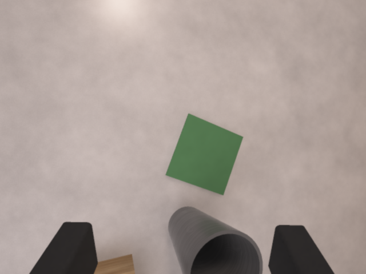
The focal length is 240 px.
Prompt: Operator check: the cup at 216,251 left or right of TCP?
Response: right

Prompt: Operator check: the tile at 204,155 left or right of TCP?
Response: right

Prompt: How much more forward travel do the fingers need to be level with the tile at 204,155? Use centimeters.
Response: 20.6 cm

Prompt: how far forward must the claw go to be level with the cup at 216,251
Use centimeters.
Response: 13.0 cm

